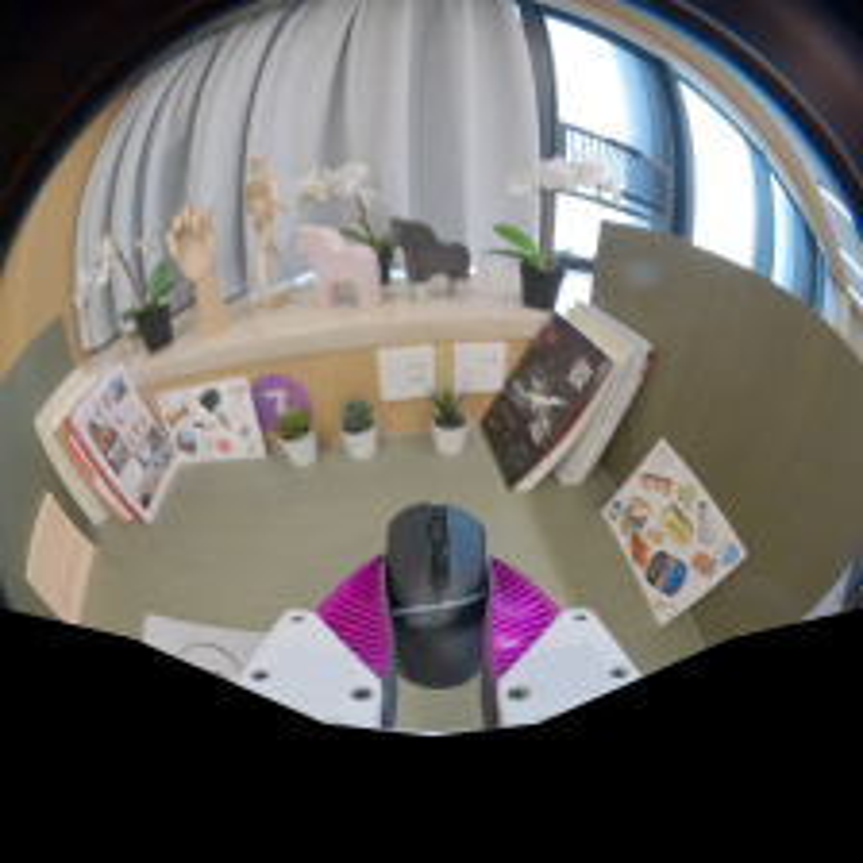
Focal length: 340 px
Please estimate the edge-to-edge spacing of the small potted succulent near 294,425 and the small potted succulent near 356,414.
5.3 cm
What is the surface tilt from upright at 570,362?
25°
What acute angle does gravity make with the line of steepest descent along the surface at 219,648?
90°
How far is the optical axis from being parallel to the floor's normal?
52°
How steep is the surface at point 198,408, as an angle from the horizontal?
80°
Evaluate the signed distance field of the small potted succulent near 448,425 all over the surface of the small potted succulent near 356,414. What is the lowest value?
8.9 cm
